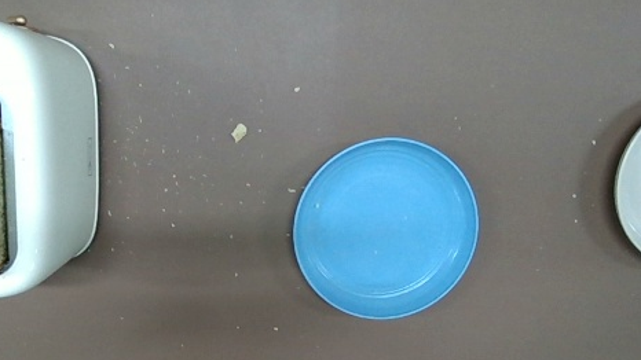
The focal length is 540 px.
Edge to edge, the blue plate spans 199 mm.
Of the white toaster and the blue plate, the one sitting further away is the blue plate.
